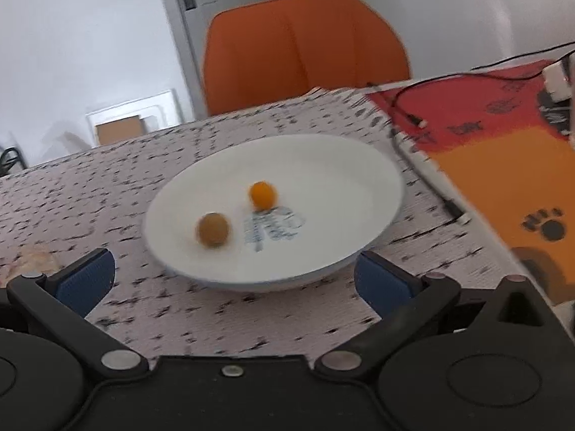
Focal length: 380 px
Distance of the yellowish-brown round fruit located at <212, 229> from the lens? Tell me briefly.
Roughly 284 mm.
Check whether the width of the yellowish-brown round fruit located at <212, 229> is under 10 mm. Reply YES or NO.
NO
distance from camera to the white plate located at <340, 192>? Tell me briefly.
It's roughly 315 mm from the lens.
